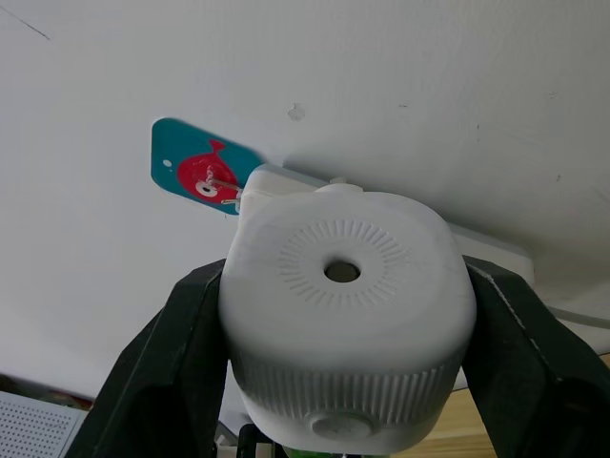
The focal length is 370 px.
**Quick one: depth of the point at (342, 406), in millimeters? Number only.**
73

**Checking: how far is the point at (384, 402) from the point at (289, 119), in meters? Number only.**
0.17

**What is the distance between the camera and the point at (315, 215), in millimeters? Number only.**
95

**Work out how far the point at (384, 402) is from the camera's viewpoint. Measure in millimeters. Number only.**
72

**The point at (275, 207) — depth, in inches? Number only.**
4

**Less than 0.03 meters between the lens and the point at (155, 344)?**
no

